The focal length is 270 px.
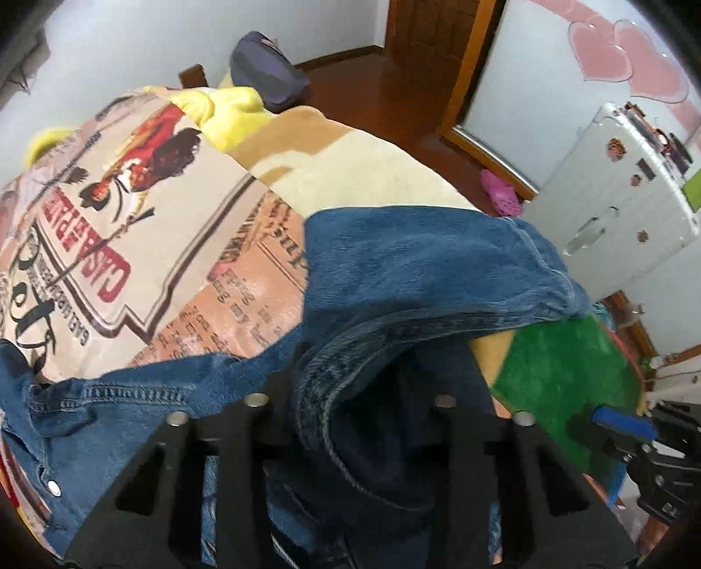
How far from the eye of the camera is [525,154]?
30.85 inches

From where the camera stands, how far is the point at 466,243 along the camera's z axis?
14.5 cm

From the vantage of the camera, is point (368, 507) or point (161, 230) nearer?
point (368, 507)

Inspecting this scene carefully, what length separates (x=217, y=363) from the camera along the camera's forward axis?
13.7cm

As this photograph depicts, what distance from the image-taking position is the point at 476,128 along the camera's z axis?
879 millimetres

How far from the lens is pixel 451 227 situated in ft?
0.512

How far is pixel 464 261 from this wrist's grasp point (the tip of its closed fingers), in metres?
0.075

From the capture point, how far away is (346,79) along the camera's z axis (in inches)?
49.09

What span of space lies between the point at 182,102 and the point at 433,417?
416mm

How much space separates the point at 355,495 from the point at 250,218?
0.582ft

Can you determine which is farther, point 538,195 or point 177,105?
point 538,195

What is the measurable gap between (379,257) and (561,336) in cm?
14.9

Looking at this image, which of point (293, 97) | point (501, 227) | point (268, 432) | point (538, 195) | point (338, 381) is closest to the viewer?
point (268, 432)

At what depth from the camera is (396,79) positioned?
1.279 metres

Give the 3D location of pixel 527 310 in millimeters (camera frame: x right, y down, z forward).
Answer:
(99, 16, 128)

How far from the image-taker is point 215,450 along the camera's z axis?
0.062 metres

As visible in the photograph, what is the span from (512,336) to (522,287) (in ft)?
0.121

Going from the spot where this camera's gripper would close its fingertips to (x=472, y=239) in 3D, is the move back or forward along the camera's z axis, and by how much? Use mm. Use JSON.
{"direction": "forward", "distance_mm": 21}

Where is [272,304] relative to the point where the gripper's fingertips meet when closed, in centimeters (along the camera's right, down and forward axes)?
(-4.6, -2.1, 2.4)

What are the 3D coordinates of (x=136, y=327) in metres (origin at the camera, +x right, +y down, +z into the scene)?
(-0.151, 0.032, 0.142)

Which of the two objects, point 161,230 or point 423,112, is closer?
point 161,230

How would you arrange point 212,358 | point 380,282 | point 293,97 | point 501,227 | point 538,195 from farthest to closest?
point 293,97
point 538,195
point 501,227
point 212,358
point 380,282

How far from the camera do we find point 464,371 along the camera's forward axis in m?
0.123

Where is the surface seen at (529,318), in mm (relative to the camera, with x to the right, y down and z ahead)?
(104, 21, 131)

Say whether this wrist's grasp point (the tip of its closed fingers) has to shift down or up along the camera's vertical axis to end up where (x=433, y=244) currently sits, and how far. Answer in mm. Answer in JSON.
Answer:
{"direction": "up", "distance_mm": 55}

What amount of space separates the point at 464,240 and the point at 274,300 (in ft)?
0.383

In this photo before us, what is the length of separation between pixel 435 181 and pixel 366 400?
18.6cm
